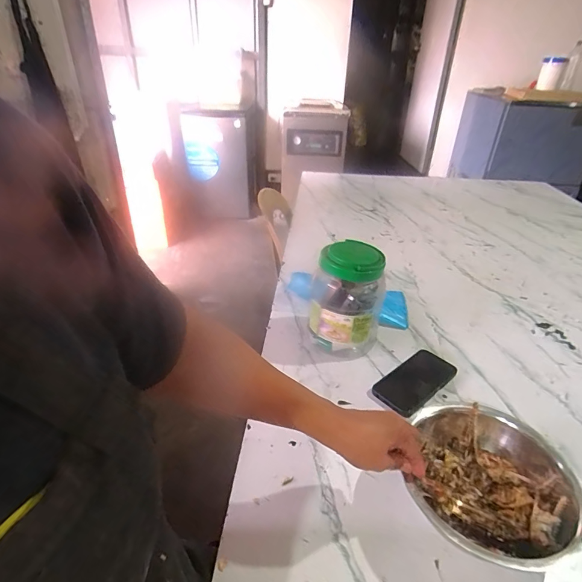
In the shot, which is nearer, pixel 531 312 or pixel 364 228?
pixel 531 312

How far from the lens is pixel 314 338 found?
30.02 inches

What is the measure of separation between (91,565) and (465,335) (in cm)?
82.5

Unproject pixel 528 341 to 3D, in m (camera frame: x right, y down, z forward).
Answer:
(0.515, 0.109, 0.814)

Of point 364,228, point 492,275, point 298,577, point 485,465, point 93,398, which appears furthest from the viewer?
point 364,228

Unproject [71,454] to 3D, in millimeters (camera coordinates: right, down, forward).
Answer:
(-84, 62, 143)

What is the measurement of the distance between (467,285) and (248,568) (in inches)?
33.50

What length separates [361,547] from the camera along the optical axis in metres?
0.456

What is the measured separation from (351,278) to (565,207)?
1.552 metres

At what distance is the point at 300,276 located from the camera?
885 millimetres

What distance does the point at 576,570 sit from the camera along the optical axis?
436mm

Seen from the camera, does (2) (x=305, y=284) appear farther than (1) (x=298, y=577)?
Yes

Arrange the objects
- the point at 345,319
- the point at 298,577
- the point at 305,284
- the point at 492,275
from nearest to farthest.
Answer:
the point at 298,577, the point at 345,319, the point at 305,284, the point at 492,275

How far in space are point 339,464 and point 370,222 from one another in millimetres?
1006

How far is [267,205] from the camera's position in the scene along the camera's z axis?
4.210ft

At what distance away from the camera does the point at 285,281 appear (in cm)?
97.9

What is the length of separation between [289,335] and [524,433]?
1.455ft

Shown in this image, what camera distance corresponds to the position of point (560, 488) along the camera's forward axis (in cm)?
47.9

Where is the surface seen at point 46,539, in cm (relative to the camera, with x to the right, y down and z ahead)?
(-8.1, 8.2, 12.4)

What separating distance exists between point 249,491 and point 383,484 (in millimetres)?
187

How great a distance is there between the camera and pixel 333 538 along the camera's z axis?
46.3 centimetres

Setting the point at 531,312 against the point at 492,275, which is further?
the point at 492,275

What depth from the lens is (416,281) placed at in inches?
39.95
